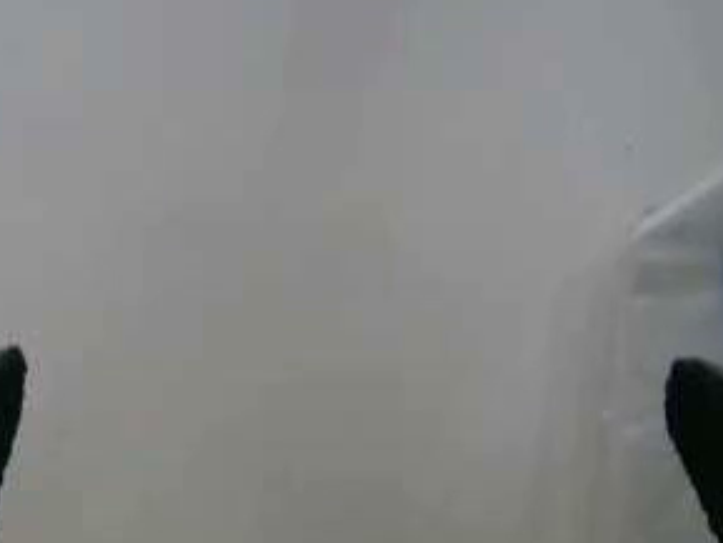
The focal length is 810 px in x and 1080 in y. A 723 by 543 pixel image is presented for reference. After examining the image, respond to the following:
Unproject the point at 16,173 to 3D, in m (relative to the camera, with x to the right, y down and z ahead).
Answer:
(-0.211, -0.045, 0.485)

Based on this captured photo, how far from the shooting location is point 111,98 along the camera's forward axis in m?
0.485

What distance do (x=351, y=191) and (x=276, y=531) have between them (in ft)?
0.544

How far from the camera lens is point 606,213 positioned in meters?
0.497

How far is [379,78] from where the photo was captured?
1.614ft

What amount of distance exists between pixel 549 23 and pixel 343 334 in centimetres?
18.0

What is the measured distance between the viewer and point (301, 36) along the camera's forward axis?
1.601 ft

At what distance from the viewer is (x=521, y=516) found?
50.1cm

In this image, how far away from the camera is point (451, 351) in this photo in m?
0.502

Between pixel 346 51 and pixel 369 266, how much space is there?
0.315 feet

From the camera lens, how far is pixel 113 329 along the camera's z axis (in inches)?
19.42

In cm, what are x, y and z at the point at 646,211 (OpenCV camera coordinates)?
(16.5, -2.5, 49.6)

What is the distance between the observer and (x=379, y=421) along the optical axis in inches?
19.80

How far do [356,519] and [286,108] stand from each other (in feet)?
0.636

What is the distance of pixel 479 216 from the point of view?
0.500m

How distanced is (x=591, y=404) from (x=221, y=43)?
0.890ft

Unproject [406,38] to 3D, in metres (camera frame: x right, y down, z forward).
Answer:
(0.026, -0.101, 0.491)

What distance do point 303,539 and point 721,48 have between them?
1.075 feet
